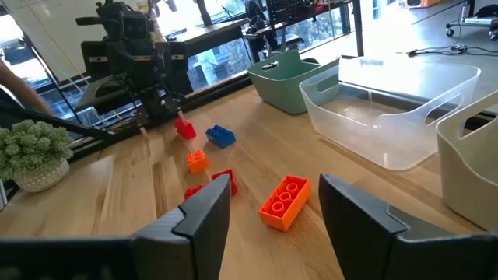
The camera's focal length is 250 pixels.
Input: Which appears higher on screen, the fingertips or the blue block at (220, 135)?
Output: The blue block at (220, 135)
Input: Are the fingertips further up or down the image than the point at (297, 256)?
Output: Up
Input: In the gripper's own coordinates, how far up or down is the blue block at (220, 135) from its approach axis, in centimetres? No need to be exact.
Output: 10 cm down
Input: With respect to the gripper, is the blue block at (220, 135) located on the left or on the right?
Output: Left
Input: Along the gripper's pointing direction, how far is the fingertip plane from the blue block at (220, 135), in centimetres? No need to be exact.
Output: Roughly 35 cm
